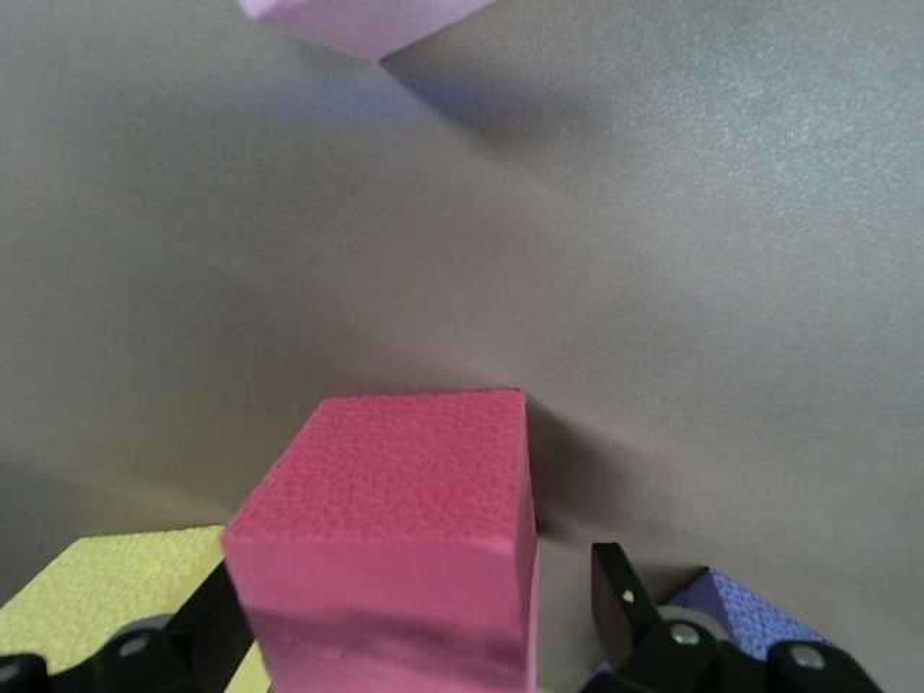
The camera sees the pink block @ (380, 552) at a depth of 10 cm.
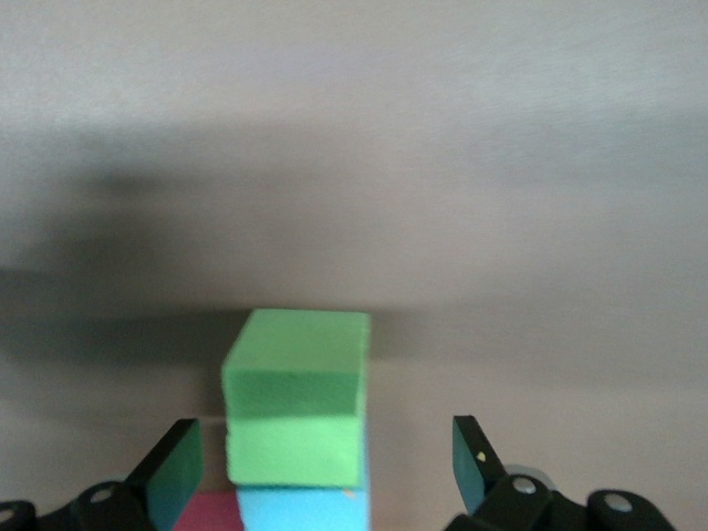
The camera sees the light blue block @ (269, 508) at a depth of 19 cm.
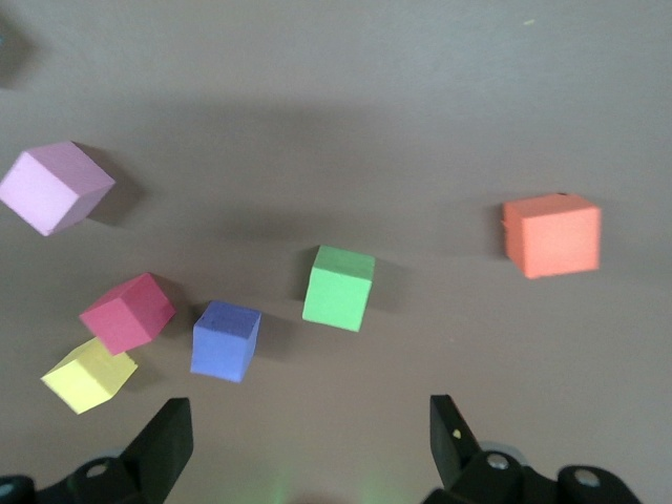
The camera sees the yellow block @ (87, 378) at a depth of 47 cm.
